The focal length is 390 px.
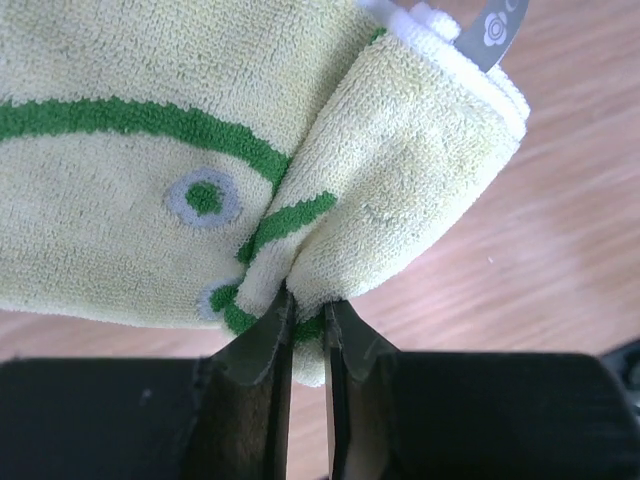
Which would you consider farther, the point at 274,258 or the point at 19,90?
the point at 274,258

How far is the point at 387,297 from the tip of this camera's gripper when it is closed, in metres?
0.05

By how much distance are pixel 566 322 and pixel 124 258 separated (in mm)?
260

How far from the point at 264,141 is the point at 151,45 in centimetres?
3.6

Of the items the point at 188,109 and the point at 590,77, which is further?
the point at 590,77

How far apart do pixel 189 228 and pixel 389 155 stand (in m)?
0.06

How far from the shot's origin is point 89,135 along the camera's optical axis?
3.94 inches

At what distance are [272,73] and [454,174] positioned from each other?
56mm

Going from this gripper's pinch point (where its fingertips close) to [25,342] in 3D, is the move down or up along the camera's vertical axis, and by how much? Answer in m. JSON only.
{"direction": "down", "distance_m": 0.019}

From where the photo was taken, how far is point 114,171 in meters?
0.11

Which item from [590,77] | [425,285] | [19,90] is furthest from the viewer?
[425,285]

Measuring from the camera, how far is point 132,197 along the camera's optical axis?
11.2 centimetres

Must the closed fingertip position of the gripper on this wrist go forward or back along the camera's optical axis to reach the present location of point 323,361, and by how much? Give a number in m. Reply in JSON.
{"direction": "back", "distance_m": 0.019}

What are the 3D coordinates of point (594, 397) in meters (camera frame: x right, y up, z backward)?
(0.023, -0.013, -0.032)

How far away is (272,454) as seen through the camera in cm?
6.7

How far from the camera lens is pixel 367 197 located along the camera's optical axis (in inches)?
4.44

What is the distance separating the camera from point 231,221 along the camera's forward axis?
0.12m

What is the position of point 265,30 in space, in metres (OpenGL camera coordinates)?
(-0.014, 0.053, -0.098)

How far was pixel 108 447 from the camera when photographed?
1.14 inches

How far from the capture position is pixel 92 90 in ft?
0.31

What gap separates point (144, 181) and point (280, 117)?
0.04 m

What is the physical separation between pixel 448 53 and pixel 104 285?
12.0 centimetres

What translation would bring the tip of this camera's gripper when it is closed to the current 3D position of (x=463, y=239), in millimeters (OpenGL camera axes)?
(69, 19, -31)

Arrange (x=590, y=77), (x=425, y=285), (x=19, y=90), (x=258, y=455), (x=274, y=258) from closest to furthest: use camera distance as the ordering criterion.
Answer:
(x=258, y=455)
(x=19, y=90)
(x=274, y=258)
(x=590, y=77)
(x=425, y=285)

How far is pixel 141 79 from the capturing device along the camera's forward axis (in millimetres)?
96

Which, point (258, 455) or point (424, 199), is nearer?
point (258, 455)

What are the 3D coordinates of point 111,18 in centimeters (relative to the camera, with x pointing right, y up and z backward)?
(-4.7, 5.1, -8.8)
